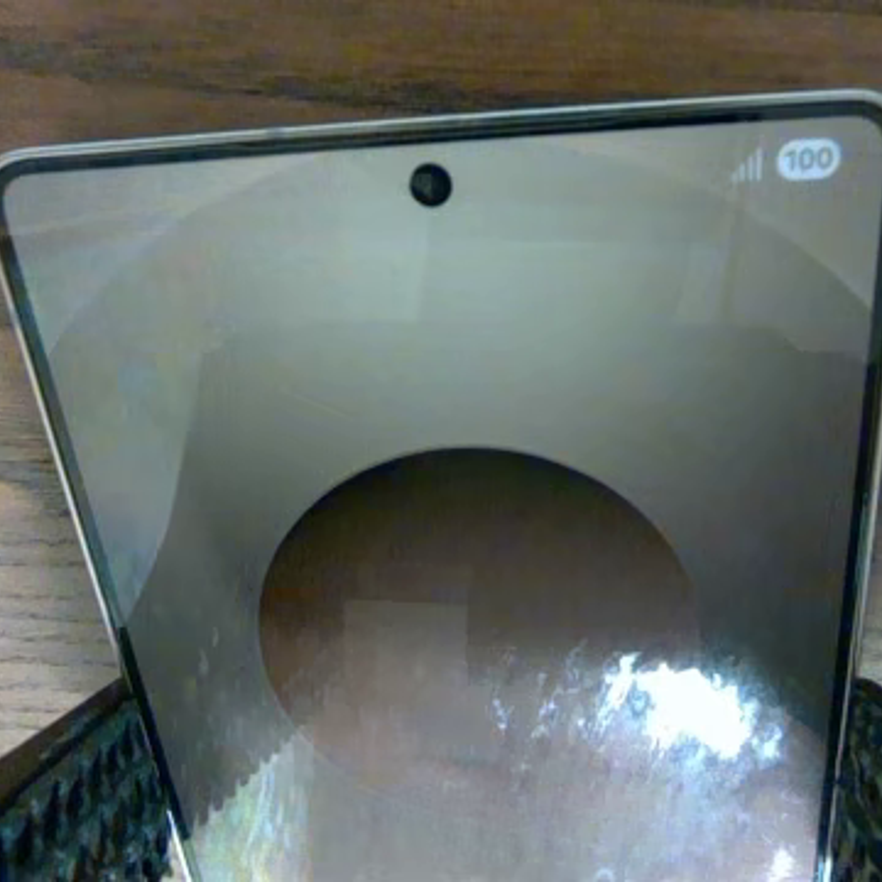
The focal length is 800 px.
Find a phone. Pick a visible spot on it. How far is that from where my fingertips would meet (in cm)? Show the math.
Where the fingertips would meet: pixel (508, 724), depth ≈ 9.5 cm
Phone: pixel (456, 358), depth ≈ 7.5 cm
Ahead = object depth − fingertip depth = 7.5 − 9.5 = -2.0 cm
Right of the fingertips ≈ -0.5 cm
Down from the fingertips ≈ -4.2 cm
Straight-line distance = √(ahead² + right² + down²) = √((-2.0)² + (-0.5)² + (-4.2)²) = 4.7 cm
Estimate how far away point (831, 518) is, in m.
0.08
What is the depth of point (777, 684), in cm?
8.8
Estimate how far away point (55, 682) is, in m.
0.09
